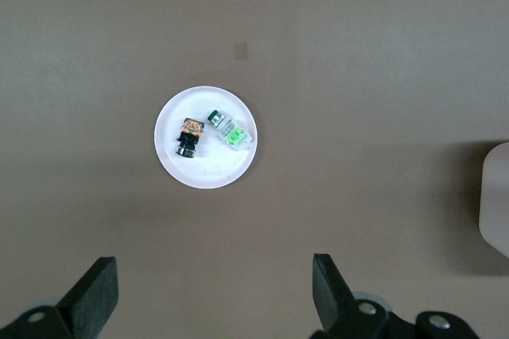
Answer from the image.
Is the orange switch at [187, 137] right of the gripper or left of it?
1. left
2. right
1

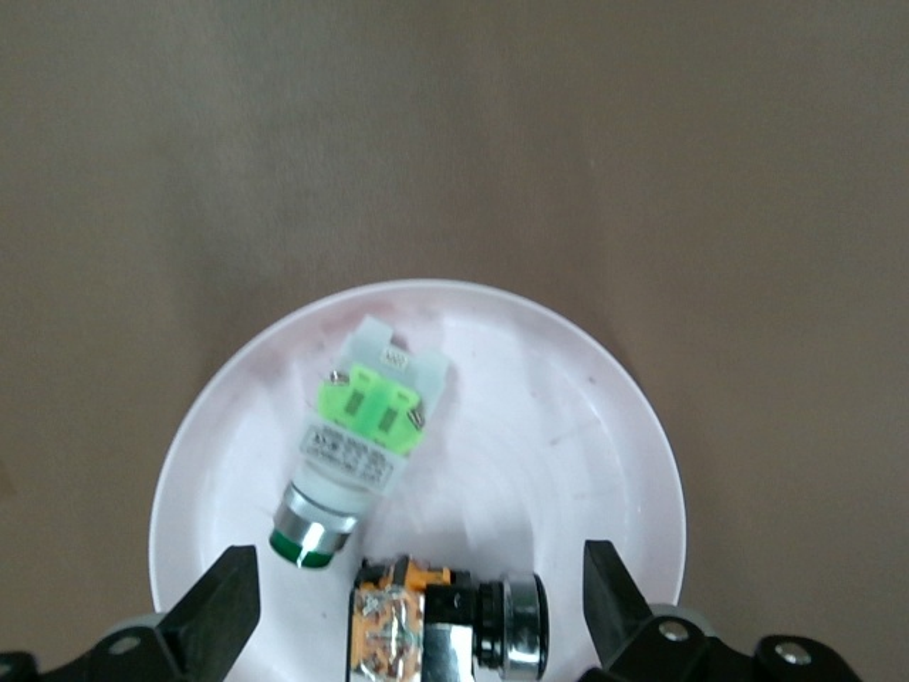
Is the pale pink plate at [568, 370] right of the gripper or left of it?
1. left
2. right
2

